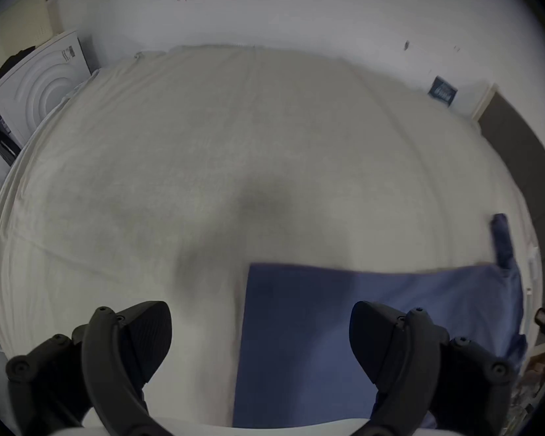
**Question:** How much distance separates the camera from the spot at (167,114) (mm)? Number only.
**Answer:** 222

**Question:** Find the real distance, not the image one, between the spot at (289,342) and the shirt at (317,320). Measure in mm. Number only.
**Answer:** 27

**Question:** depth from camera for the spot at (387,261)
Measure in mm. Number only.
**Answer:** 155

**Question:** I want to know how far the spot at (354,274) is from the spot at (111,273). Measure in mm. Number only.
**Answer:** 217

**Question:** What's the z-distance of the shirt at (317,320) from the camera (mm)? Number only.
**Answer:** 129

